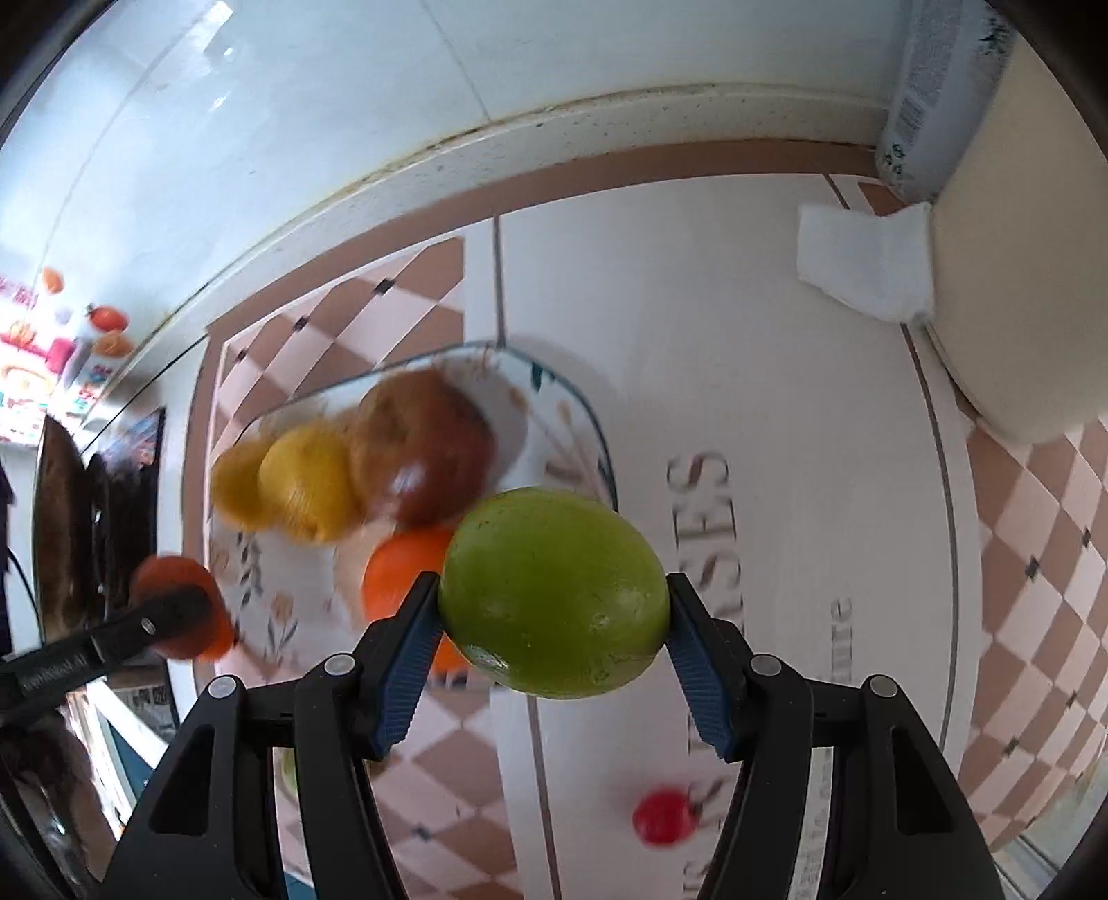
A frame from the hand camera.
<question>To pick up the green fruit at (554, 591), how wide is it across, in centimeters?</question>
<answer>5.5 centimeters.</answer>
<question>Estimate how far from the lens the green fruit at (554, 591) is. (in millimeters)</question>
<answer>89 millimeters.</answer>
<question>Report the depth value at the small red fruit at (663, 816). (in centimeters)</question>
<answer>14.0 centimeters.</answer>
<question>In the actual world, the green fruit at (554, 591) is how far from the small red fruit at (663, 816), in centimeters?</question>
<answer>14.8 centimeters.</answer>
